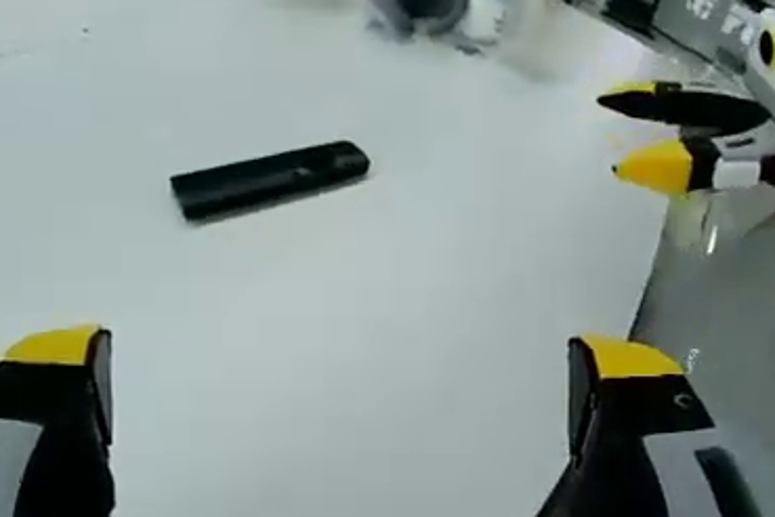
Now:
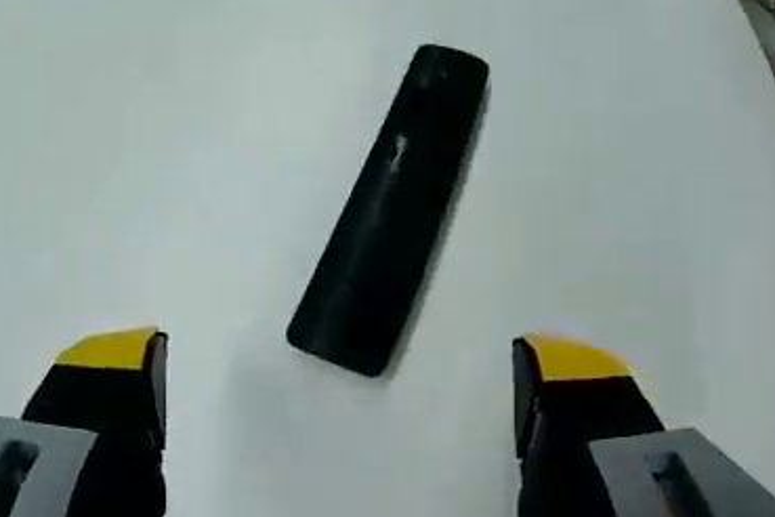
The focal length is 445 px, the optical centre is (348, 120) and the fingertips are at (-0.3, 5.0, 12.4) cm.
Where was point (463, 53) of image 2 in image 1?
[363, 153]
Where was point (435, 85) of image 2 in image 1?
[340, 166]
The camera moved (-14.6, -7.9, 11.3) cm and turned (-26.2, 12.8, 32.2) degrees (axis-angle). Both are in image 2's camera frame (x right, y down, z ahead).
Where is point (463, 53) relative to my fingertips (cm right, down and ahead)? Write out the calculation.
Match in image 1: (363, 153)
Lens distortion: small
Corrected for the turn = (363, 153) rotated by (26.2, -12.8, -32.2) degrees = (220, -35)
Shift in x = 220 - 463 = -243 px
Pixels from centre = 220 - 348 = -128 px
Depth = (focal length × move right - pixels from centre × move ahead) / shift = (445 × (-14.6) - (-128) × 11.3) / (-243) = (-6497 - (-1446.4)) / (-243) = -5050.6 / (-243) = 20.8 cm
Right of the camera = (x - centre x) × depth / focal length = (463 - 348) × 20.8 / 445 = 5.4 cm
Down from the camera = (y - centre y) × depth / focal length = (53 - 120) × 20.8 / 445 = -3.1 cm
From the fingertips = (right, down, depth) - fingertips = (5.4, -3.1, 20.8) - (-0.3, 5.0, 12.4) = (5.7, -8.1, 8.4) cm
Between the fingers? no
